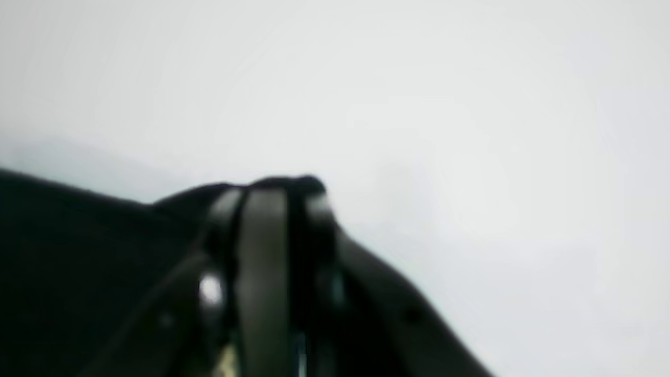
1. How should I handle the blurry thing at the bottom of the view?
Get a clearer view before touching it.
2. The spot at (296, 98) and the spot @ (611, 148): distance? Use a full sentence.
The distance separating the spot at (296, 98) and the spot @ (611, 148) is roughly 25.5 cm.
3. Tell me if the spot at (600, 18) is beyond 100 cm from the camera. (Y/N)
N
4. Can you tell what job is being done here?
No, the view is too blurry and close up to tell what task is going on.
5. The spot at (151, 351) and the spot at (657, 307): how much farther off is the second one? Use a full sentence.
From the camera, the spot at (657, 307) is more distant than the spot at (151, 351) by 42.5 cm.
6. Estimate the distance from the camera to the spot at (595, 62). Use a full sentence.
The picture puts the spot at (595, 62) at a depth of 47.9 cm.
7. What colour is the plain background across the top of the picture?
It is a pale, slightly greyish white.
